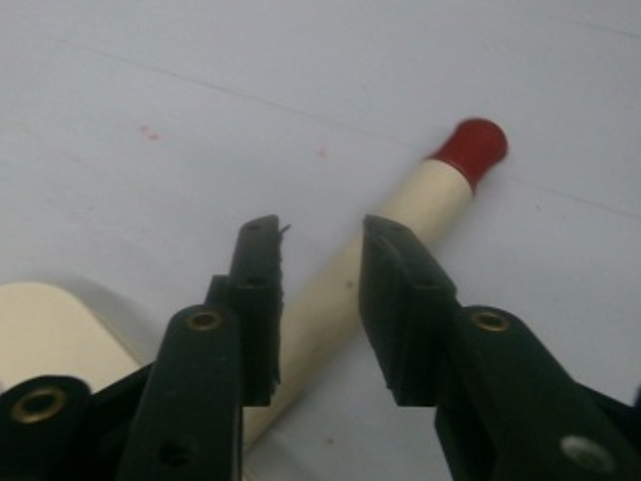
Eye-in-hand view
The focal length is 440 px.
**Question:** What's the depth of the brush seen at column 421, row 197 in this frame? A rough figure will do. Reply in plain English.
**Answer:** Around 6 in.

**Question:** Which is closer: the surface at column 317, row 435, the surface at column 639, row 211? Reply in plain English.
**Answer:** Looks like the surface at column 317, row 435.

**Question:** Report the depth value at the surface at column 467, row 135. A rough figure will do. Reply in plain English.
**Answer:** 7 in, roughly.

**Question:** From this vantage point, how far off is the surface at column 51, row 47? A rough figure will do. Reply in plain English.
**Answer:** It's roughly 8 in from the lens.

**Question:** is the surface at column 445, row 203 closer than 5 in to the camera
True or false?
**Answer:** false

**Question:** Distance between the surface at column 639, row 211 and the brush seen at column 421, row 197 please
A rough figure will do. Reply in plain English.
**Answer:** About 4 in.

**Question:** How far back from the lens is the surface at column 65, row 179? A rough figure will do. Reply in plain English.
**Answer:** It's roughly 6 in from the lens.

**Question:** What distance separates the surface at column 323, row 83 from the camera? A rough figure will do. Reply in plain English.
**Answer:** Somewhere near 8 in.

